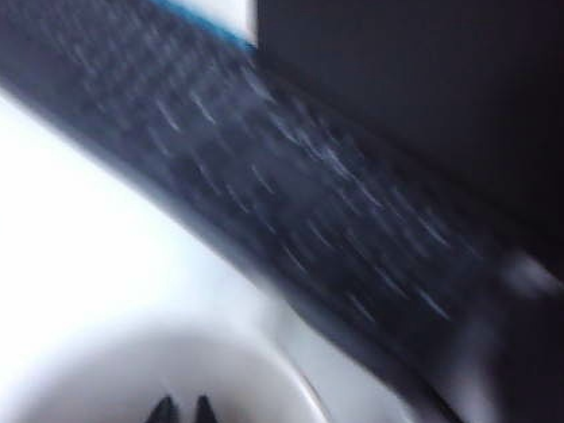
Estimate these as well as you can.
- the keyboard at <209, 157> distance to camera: 13.1 inches.
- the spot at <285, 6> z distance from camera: 9.8 inches.
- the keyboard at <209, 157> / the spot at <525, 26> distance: 7.5 inches.
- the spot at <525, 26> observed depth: 7.0 inches.
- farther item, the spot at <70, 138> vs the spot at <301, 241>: The spot at <70, 138>.
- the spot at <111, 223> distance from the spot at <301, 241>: 4.3 inches.
